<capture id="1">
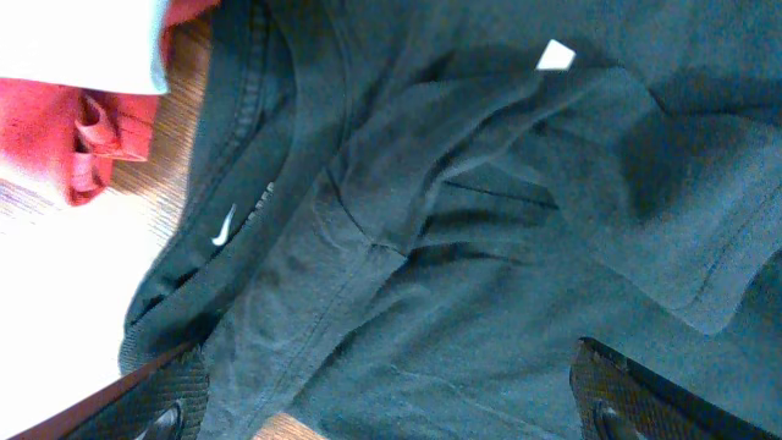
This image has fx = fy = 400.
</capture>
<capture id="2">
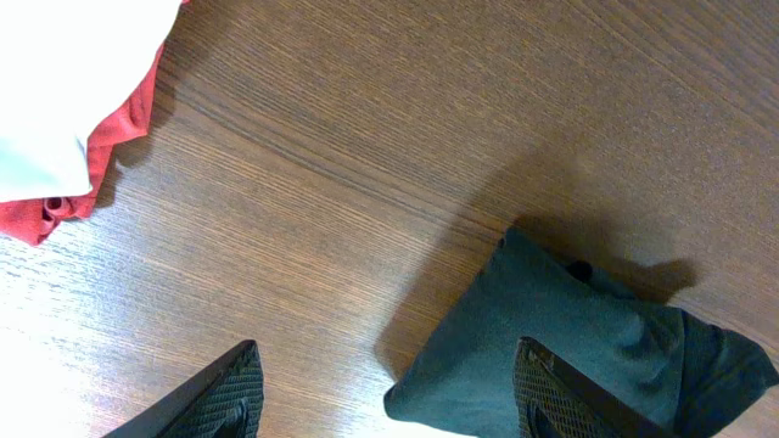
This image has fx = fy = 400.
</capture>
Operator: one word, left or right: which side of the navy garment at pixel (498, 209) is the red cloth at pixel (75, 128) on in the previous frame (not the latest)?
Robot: left
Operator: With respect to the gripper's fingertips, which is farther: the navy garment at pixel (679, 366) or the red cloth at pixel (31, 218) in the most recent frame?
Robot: navy garment
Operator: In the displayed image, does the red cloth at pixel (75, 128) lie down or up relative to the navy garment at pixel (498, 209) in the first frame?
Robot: up
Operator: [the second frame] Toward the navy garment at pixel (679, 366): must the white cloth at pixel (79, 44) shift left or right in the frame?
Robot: right
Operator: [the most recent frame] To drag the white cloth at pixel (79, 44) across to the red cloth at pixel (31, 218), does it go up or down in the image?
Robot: down
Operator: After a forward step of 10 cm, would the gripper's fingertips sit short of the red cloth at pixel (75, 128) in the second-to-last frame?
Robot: No
